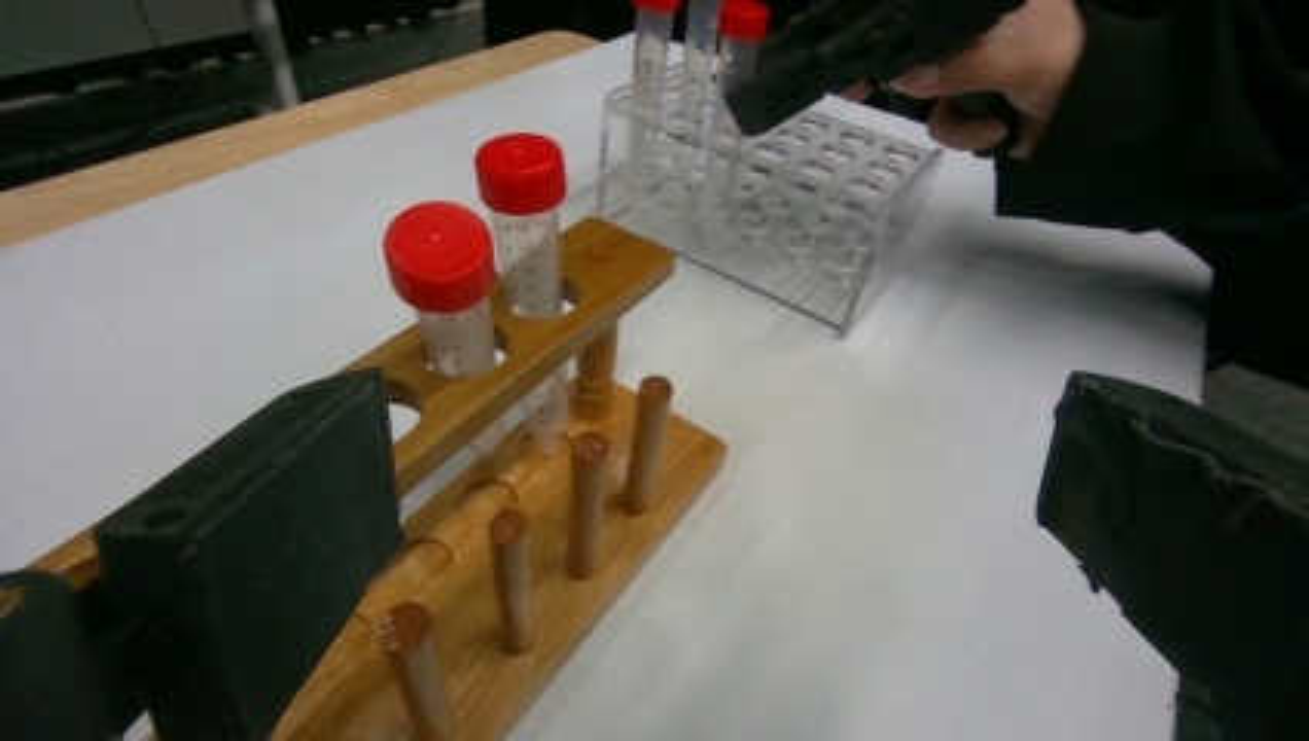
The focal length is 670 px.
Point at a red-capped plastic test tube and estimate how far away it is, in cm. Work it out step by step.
Position in the image: (439, 236)
Endpoints: (397, 290), (490, 287)
Apparent span = sqrt((490 - 397)**2 + (290 - 287)**2) = 93 px
Actual span ~ 1.8 cm
Depth = focal length * actual span / apparent span = 670 * 1.8 / 93 = 13.0 cm
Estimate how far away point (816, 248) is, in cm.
32.2
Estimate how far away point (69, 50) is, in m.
1.331
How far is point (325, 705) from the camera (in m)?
0.172
